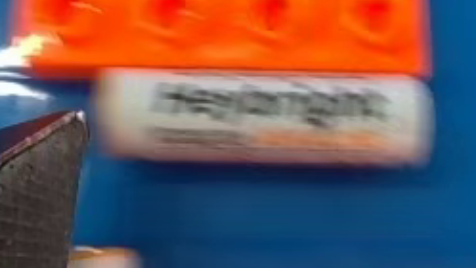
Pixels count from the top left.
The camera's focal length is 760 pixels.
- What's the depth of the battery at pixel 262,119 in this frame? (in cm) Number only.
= 11.9
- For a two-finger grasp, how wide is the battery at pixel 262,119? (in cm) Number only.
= 1.4
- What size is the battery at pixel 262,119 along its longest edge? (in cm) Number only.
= 5.4
